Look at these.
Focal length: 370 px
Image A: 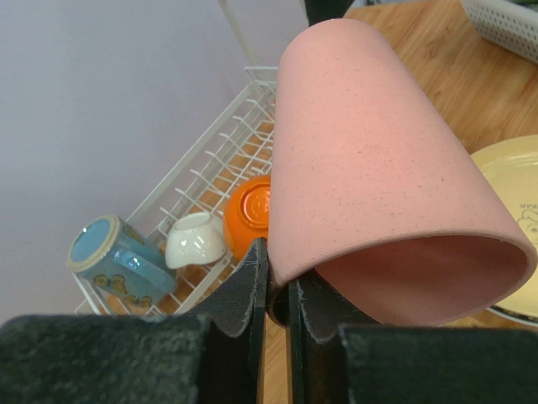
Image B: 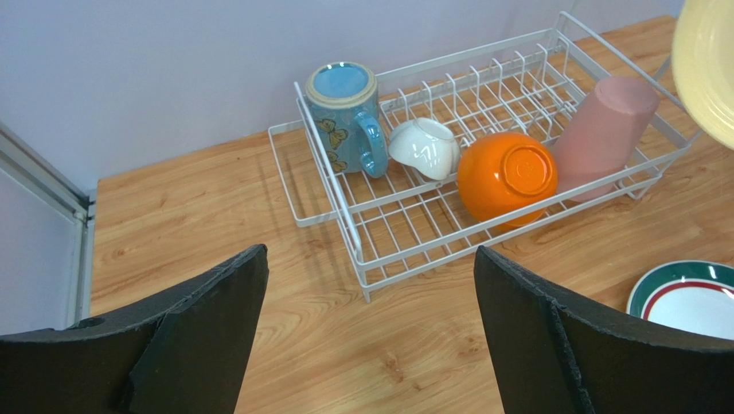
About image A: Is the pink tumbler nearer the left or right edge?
Right
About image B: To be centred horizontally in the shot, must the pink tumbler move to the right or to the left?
Left
